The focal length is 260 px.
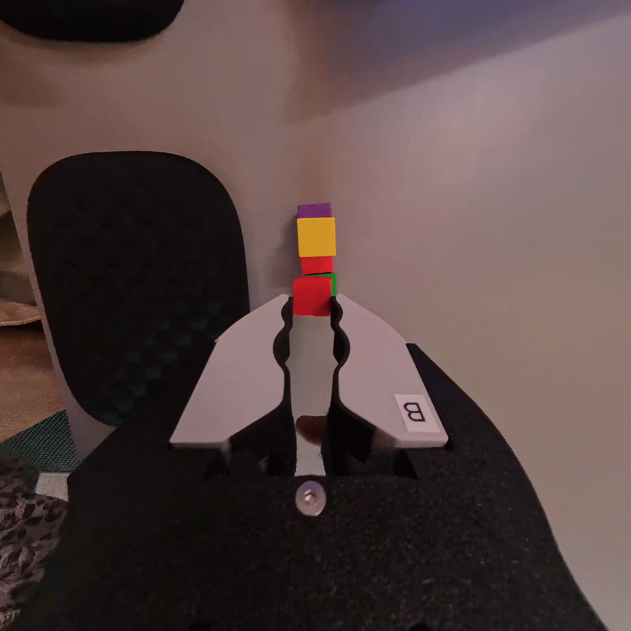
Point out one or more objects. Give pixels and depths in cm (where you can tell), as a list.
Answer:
- green cube (334, 284)
- red cube (312, 295): 14.1 cm

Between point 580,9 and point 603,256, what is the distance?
0.486ft

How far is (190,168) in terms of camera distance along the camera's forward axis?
6.17 inches

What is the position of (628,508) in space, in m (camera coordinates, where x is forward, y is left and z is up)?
(0.238, -0.281, -0.173)

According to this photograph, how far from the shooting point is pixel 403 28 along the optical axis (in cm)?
15.4

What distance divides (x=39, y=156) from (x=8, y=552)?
0.246 metres

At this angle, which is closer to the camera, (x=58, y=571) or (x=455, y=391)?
(x=58, y=571)

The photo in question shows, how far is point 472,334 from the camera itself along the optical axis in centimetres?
19.8

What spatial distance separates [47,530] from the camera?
0.182m

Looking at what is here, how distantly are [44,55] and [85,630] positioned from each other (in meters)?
0.257

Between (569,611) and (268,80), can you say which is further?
(268,80)

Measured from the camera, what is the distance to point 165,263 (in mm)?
162

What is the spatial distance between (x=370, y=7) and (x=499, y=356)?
0.787 feet

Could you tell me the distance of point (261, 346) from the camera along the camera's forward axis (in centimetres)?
9.2

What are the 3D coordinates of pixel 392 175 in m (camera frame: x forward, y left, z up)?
(0.172, -0.050, 0.091)

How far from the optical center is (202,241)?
0.160 meters

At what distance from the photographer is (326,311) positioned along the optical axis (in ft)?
0.469

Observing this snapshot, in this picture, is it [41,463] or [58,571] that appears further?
[41,463]
